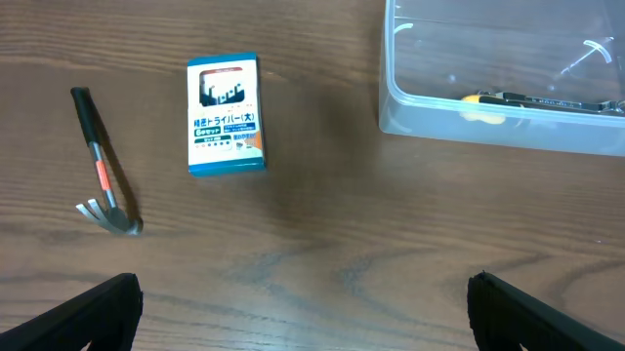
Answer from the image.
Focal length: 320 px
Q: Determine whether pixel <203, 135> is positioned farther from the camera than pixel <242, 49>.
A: Nope
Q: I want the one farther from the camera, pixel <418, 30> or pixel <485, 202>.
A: pixel <418, 30>
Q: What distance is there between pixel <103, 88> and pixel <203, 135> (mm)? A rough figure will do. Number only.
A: 150
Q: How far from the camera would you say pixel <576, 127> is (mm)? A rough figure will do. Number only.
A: 273
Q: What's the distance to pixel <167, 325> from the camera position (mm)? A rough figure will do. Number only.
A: 298
